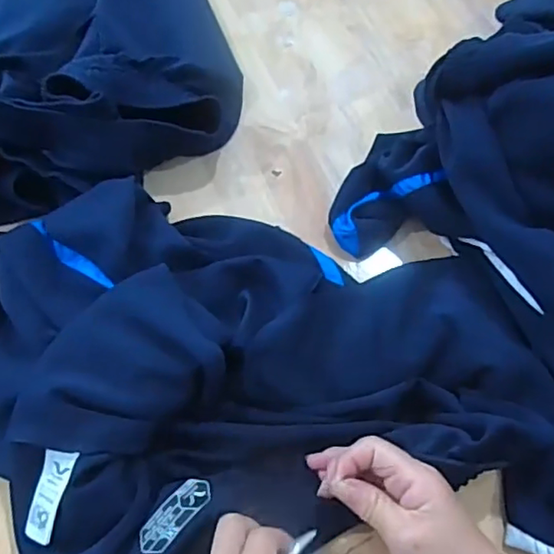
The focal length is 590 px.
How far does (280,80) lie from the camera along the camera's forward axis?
610mm

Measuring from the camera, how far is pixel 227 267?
1.535 feet

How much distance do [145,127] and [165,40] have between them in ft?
0.544

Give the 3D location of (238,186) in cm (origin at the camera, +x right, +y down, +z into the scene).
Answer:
(-3.6, -8.5, 55.4)

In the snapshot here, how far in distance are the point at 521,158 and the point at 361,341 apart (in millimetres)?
178

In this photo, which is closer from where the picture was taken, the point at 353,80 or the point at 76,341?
the point at 76,341

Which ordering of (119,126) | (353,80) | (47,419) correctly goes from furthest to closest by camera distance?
(353,80) → (119,126) → (47,419)

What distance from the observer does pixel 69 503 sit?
0.392 metres

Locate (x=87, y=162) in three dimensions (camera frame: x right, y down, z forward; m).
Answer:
(-0.156, -0.095, 0.488)

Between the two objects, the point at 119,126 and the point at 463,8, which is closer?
the point at 119,126

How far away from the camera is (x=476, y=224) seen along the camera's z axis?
0.453 meters

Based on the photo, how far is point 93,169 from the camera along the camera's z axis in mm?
491

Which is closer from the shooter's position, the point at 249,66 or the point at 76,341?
the point at 76,341

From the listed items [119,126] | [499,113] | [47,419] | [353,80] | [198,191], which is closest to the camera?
[47,419]

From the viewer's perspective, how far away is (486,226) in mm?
446

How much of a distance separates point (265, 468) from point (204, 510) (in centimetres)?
5.3

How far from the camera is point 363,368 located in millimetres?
444

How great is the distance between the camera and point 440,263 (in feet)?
1.559

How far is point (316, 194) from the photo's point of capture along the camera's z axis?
1.799 feet

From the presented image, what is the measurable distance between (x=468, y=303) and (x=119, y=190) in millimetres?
291

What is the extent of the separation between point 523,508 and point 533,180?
230 millimetres

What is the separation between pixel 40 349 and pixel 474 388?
314 millimetres

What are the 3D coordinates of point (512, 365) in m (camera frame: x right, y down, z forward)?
(0.160, 0.060, 0.406)
